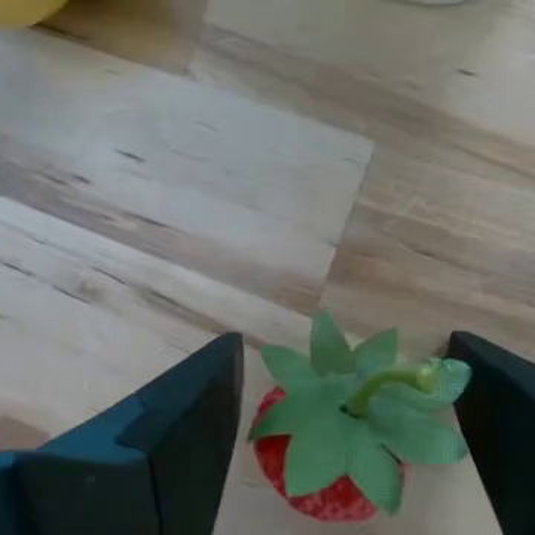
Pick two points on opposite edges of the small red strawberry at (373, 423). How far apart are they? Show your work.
True span ≈ 4.3 cm
Edges: (259, 406), (464, 438)
Span in pixels = √((464 - 259)² + (438 - 406)²) = 207 px
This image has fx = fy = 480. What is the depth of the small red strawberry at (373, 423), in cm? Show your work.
Depth = focal length × true span / span in pixels = 480 × 4.3 / 207 = 10.0 cm
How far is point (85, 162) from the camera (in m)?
0.123
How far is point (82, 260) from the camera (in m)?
0.125
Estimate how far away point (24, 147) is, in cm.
12.7
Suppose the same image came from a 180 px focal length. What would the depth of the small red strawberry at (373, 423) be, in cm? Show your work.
Depth = focal length × true span / span in pixels = 180 × 4.3 / 207 = 3.7 cm
